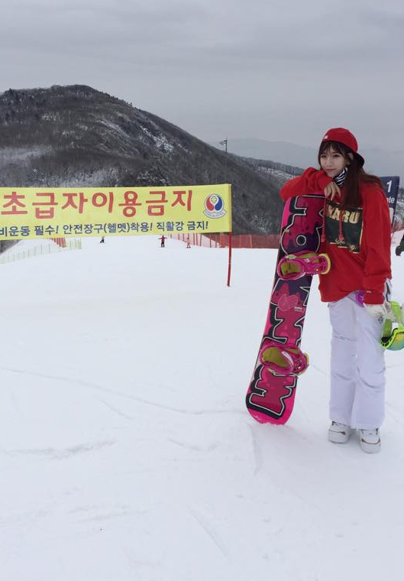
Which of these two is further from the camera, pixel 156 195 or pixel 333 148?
pixel 156 195

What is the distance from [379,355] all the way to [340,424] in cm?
59

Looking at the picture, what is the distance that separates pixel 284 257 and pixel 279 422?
1.20m

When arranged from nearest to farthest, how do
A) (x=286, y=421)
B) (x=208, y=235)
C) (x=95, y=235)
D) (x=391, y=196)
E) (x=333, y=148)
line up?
1. (x=333, y=148)
2. (x=286, y=421)
3. (x=95, y=235)
4. (x=391, y=196)
5. (x=208, y=235)

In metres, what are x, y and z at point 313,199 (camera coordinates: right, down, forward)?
(0.78, -0.64, 3.31)

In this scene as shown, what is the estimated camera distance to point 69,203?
7712 millimetres

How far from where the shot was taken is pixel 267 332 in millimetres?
3490

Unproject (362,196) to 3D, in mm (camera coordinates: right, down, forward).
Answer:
(998, -583, 2960)

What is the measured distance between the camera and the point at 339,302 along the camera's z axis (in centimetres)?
317

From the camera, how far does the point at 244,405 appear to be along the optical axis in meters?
3.83

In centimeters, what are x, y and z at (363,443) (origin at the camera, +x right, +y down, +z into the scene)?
(107, 101, 319)

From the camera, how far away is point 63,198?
7.69m

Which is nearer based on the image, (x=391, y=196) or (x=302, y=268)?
(x=302, y=268)

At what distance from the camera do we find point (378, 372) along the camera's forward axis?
120 inches

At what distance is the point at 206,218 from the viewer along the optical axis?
843 cm

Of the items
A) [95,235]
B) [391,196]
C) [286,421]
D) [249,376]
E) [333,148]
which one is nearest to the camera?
[333,148]

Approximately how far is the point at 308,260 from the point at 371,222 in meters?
0.48

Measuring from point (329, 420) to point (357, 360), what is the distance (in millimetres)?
752

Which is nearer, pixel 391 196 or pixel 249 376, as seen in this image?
pixel 249 376

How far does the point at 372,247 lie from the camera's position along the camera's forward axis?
288 cm

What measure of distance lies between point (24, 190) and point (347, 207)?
19.6 feet

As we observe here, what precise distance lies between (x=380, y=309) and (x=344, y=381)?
0.64m

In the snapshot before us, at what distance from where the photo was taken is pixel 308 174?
3.27 meters
